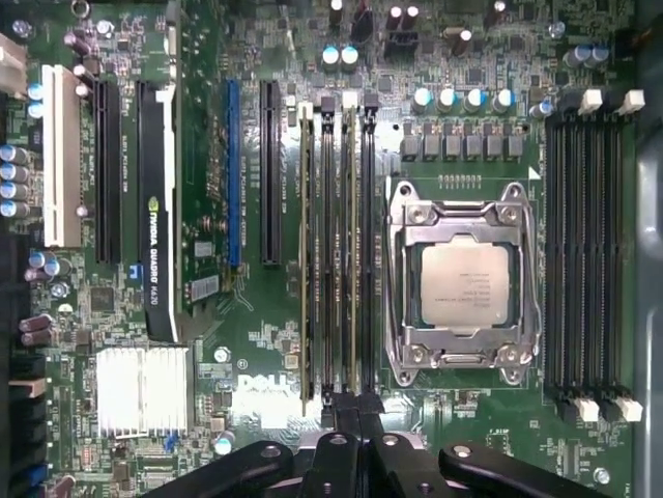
**Give the depth of the black graphics card @ (156, 208) relative to the camera. Measure in centimetres. A rough figure will do. Just the number.**
14

**Give the depth of pixel (361, 281) relative to the camera. Measure in centimetres. A rough figure will do. Just the number.**
21

**Give the depth of the processor socket @ (463, 285) relative to the camera. Measure in centimetres. A rough figure will do. Just the number.**
20

**Give the depth of pixel (327, 301) relative to the camera. Measure in centimetres. A rough figure will do. Just the number.**
21

**Give the depth of pixel (557, 118) relative to the camera. Measure in centimetres. A rough figure will do. Just the number.**
20

